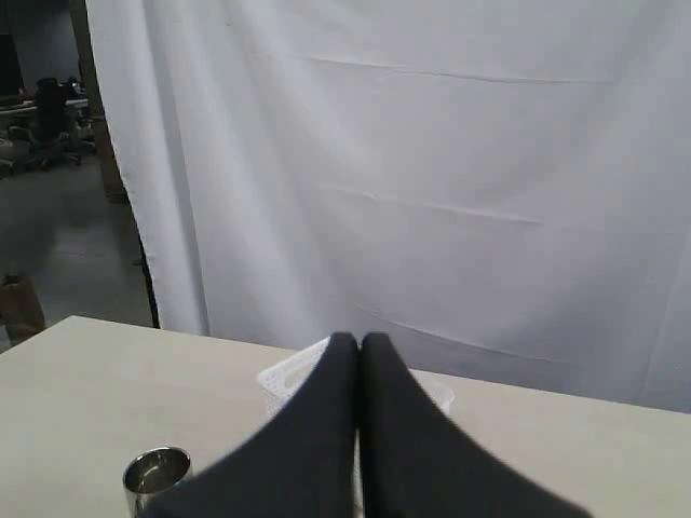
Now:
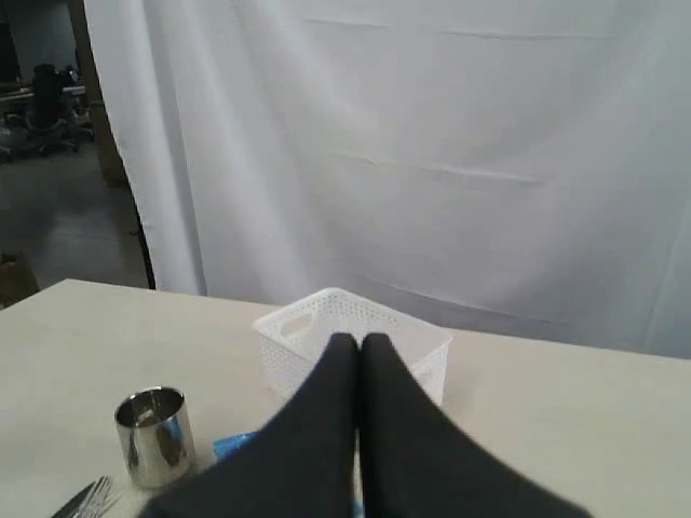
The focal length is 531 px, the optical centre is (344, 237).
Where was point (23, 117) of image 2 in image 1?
[25, 129]
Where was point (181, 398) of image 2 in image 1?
[188, 461]
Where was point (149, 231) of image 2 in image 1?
[152, 262]
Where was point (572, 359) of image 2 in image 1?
[573, 413]
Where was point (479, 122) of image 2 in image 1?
[480, 166]
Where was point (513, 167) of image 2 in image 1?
[513, 210]
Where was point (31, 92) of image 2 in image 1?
[34, 105]
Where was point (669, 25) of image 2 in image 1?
[667, 77]
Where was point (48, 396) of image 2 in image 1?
[53, 448]
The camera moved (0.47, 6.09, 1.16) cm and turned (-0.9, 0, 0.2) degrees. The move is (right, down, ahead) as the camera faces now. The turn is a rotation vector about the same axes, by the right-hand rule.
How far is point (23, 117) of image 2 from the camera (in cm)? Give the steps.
Match in image 1: (25, 129)
Lens distortion: small
With the camera's turn undone = (25, 129) rotated by (0.9, 0, -0.2) degrees = (24, 121)
Parallax in y = 121 − 117 = 4 px, too small to triangulate
Estimated depth ≈ 509.0 cm
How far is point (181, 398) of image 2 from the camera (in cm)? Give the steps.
Match in image 1: (188, 461)
Lens distortion: small
With the camera's turn undone = (188, 461) rotated by (0.9, 0, -0.2) degrees = (190, 452)
Parallax in y = 452 − 398 = 54 px
Pixels from centre = 452 − 237 = 215 px
Depth = (focal length × move down − pixels from centre × move ahead) ÷ parallax = (531 × 6.09 − 215 × 1.16) ÷ 54 = (3233.79 − 249.4) ÷ 54 = 2984.39 ÷ 54 = 55.3 cm
